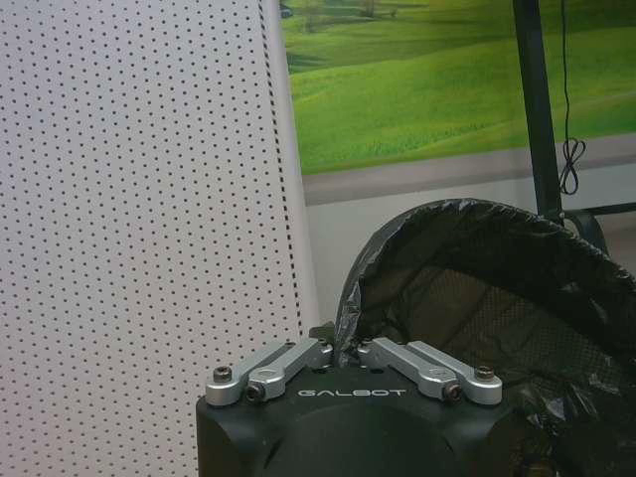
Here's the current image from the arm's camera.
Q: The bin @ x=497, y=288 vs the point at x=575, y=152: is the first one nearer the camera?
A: Yes.
